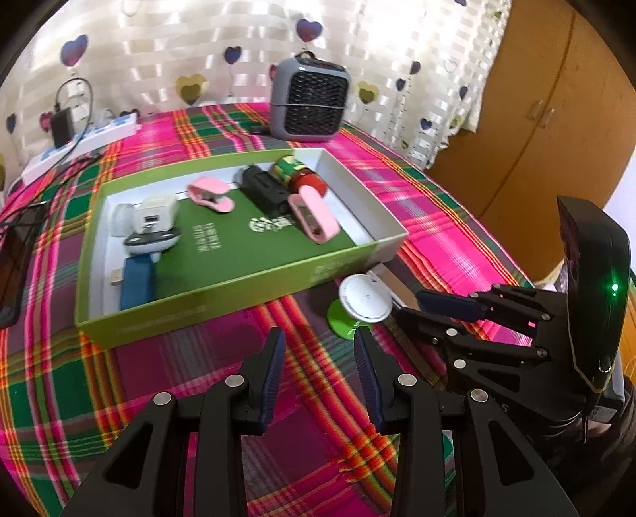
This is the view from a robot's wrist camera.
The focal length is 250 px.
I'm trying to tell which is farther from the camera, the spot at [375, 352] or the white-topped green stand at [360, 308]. white-topped green stand at [360, 308]
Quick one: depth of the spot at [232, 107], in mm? 415
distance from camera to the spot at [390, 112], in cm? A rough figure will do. 64
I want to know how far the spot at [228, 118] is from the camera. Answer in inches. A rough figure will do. 14
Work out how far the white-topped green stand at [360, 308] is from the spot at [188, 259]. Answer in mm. 127
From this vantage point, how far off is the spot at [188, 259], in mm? 164
